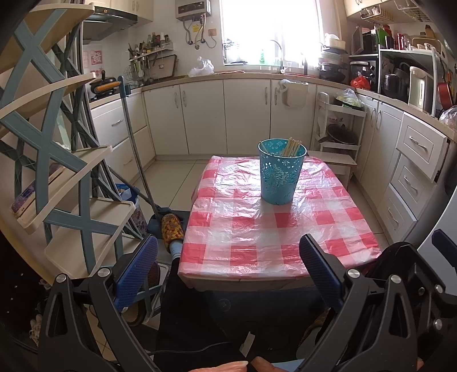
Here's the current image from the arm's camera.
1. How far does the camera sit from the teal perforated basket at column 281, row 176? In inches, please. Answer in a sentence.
From the viewpoint of this photo, the teal perforated basket at column 281, row 176 is 17.0 in away.
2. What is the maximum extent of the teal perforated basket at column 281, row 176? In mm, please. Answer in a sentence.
Measured end to end, the teal perforated basket at column 281, row 176 is approximately 194 mm.
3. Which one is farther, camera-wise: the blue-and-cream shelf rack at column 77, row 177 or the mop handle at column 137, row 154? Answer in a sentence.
Between the blue-and-cream shelf rack at column 77, row 177 and the mop handle at column 137, row 154, the one lying at greater depth is the mop handle.
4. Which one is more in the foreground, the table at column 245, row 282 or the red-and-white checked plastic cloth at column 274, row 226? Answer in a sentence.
Looking at the table at column 245, row 282 and the red-and-white checked plastic cloth at column 274, row 226, the camera sits closer to the table.
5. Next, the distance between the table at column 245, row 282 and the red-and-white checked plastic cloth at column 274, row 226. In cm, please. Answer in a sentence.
The distance of the table at column 245, row 282 from the red-and-white checked plastic cloth at column 274, row 226 is about 16.6 cm.
